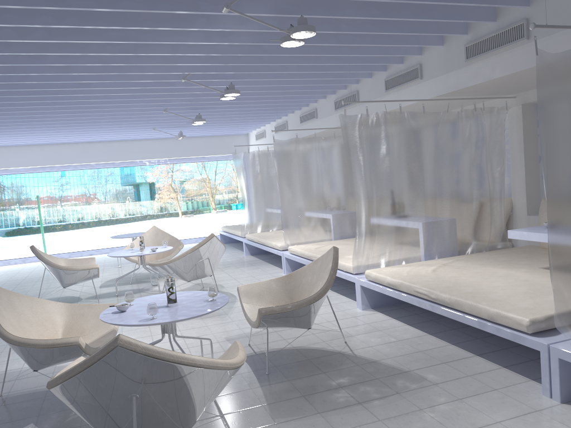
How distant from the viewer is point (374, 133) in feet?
15.5

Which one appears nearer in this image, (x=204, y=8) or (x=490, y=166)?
(x=204, y=8)

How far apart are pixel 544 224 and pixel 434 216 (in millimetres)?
1303

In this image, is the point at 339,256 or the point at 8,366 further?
the point at 339,256

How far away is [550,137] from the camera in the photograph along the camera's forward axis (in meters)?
2.56

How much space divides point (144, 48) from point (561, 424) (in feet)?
13.0

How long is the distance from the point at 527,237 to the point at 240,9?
268cm

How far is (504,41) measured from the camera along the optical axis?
13.2 feet

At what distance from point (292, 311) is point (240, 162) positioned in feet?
19.2

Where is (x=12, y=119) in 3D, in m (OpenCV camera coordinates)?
(-3.86, -1.34, 6.99)

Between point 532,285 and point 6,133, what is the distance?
27.8 ft

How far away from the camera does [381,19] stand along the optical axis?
13.6 feet

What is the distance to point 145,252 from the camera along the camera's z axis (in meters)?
6.23

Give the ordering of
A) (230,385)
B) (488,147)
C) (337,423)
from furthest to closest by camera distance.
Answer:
1. (488,147)
2. (230,385)
3. (337,423)

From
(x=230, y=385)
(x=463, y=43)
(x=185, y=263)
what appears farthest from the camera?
(x=185, y=263)

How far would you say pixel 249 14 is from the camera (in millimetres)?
3427

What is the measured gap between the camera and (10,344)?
9.55 ft

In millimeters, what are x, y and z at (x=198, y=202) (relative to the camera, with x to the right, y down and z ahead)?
(-2327, -305, 13184)

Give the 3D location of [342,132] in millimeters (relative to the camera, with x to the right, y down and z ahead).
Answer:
(536, -760, 4635)

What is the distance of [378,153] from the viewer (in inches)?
187

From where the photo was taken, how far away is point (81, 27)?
3417 millimetres

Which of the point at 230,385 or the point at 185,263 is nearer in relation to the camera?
the point at 230,385

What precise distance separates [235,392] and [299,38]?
2358 millimetres
